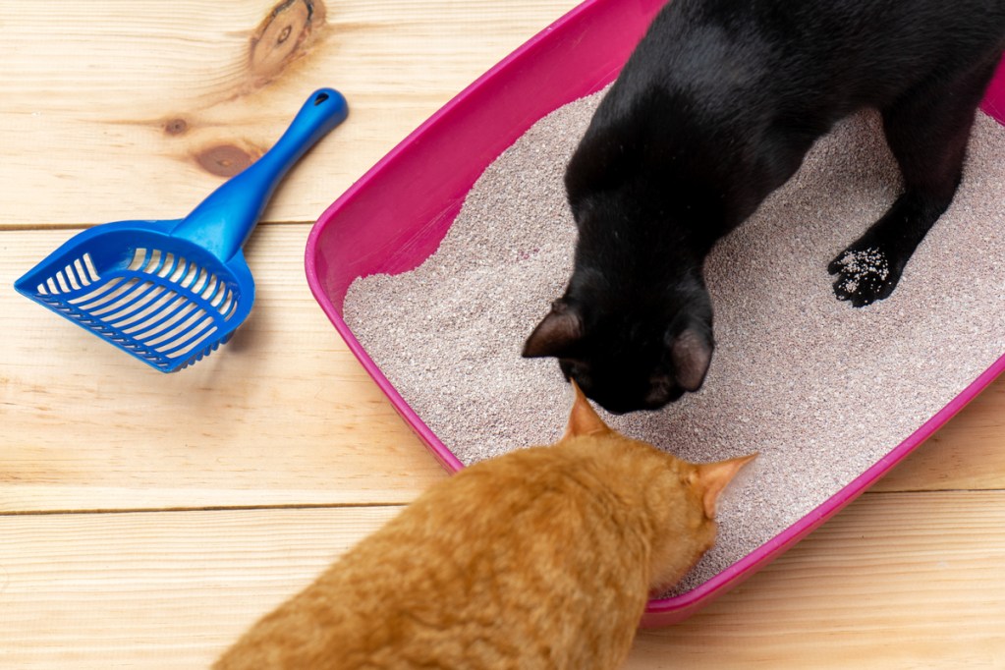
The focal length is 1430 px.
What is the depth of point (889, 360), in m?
0.998
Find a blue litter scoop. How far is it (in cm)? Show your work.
Pixel: (177, 260)
Opposite edges: (83, 326), (346, 116)
Span in pixels = sqrt((346 - 83)^2 + (326 - 116)^2) = 337 px
True span: about 24.0 cm
Depth = focal length * true span / span in pixels = 1430 * 24.0 / 337 = 101.8 cm
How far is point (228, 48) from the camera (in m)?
1.108
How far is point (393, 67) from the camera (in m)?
1.098
